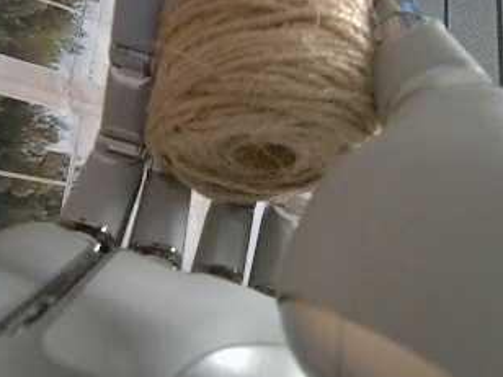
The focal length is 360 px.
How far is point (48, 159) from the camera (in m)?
0.411
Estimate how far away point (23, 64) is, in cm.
40.7
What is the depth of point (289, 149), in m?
0.096
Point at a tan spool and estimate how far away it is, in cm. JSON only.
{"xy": [268, 30], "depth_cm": 8.5}
